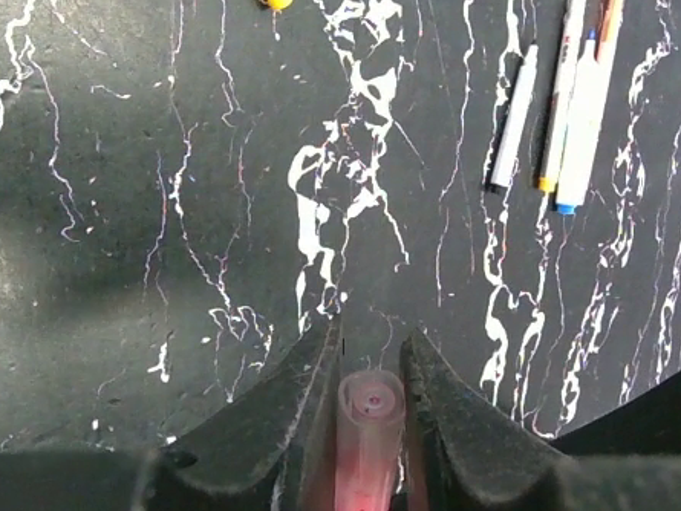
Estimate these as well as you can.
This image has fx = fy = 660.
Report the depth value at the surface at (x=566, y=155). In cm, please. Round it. 40 centimetres
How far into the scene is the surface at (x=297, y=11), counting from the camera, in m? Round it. 0.26 metres
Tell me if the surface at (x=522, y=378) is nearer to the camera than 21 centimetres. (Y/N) N
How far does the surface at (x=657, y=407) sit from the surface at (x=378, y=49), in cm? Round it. 21 centimetres
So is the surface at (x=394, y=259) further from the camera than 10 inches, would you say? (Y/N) Y
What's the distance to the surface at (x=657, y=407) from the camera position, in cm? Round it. 13 centimetres
